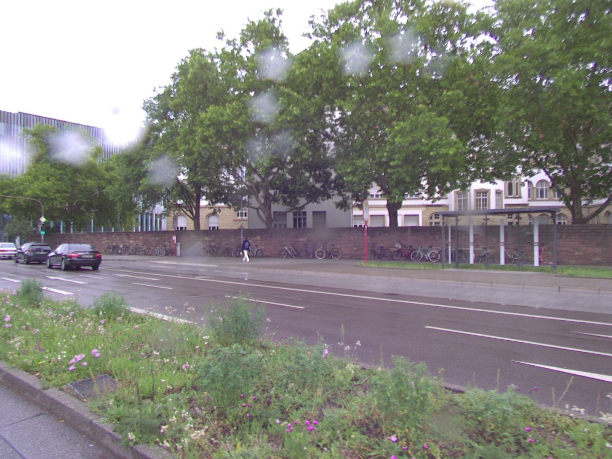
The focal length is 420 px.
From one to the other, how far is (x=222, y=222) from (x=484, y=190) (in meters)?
33.8

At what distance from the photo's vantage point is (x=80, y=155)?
48.4m

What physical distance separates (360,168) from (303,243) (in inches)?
367

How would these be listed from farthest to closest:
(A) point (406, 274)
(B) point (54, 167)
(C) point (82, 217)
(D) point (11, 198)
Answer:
(C) point (82, 217), (B) point (54, 167), (D) point (11, 198), (A) point (406, 274)

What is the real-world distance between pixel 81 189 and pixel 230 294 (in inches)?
1765

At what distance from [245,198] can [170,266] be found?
11.9m

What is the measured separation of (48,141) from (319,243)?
41.2 metres

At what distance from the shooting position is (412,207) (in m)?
56.8

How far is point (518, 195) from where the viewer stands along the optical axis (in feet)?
183

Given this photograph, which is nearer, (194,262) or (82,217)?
(194,262)

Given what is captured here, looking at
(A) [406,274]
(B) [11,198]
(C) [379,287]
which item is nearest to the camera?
(C) [379,287]

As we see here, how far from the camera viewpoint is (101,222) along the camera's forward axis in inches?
2253

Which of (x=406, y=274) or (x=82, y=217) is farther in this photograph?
(x=82, y=217)

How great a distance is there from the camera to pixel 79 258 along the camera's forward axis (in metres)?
22.8

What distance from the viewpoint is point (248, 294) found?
12.5 meters

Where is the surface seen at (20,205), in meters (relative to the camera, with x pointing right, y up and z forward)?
(-30.71, 2.52, 45.04)

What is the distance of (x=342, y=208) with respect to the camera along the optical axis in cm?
3742

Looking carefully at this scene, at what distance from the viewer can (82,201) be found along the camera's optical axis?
5510cm

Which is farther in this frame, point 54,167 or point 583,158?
point 54,167

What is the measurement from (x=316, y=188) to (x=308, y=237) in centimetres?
668

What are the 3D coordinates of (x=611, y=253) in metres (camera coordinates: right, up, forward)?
(16.88, -1.29, 23.85)

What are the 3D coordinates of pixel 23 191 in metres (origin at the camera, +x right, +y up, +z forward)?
(-30.45, 3.99, 45.20)

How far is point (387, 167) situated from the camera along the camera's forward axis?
23.5 m
